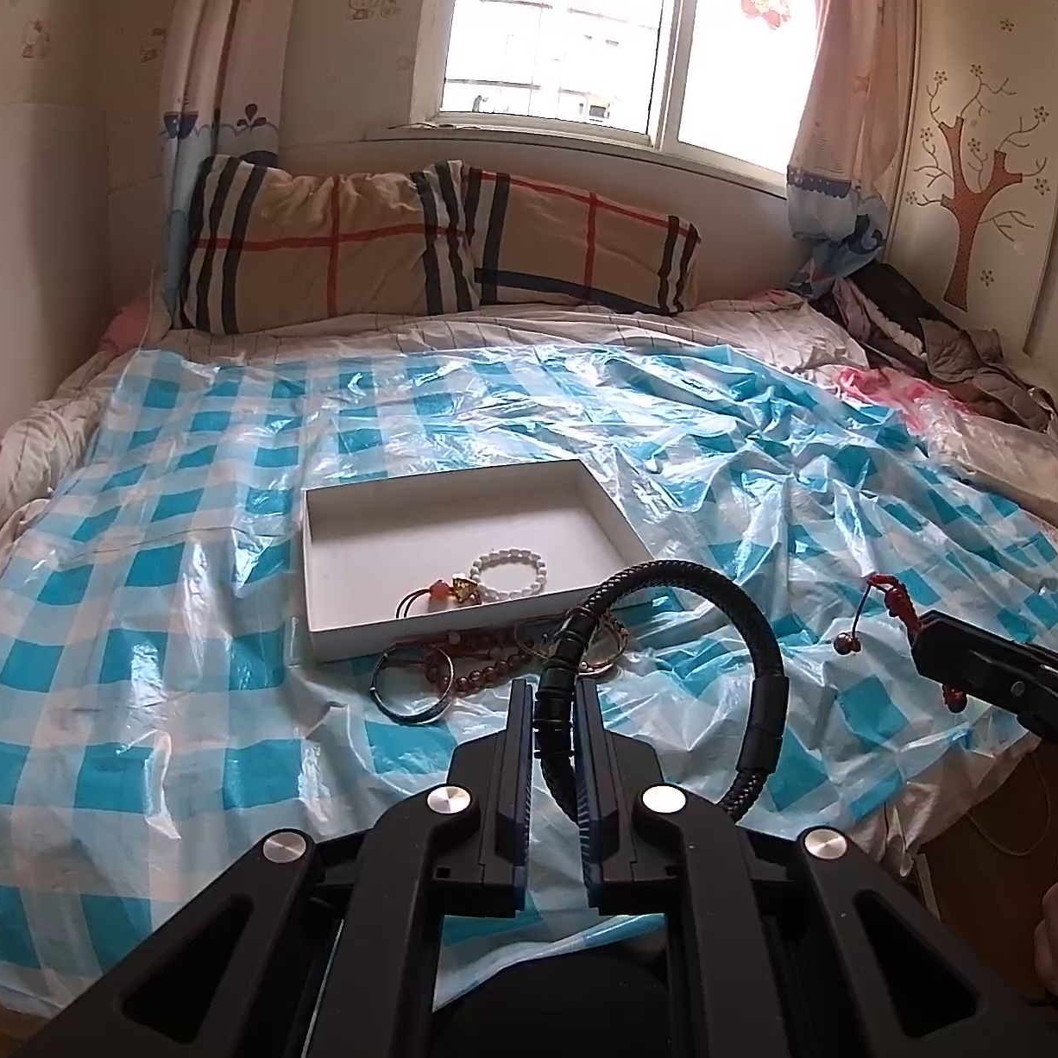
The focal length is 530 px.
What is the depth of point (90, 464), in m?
0.533
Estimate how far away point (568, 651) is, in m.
0.129
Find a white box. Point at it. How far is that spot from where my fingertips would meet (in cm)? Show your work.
Where the fingertips would meet: pixel (543, 700), depth ≈ 13.1 cm
White box: pixel (377, 539), depth ≈ 48.3 cm
Ahead = object depth - fingertip depth = 48.3 - 13.1 = 35.2 cm
Right of the fingertips ≈ -15.6 cm
Down from the fingertips ≈ -5.6 cm
Distance = sqrt(ahead^2 + right^2 + down^2) = sqrt(35.2^2 + (-15.6)^2 + (-5.6)^2) = 38.9 cm
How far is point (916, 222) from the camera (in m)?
1.196
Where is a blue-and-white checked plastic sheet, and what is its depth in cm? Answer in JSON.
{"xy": [142, 714], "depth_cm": 28.7}
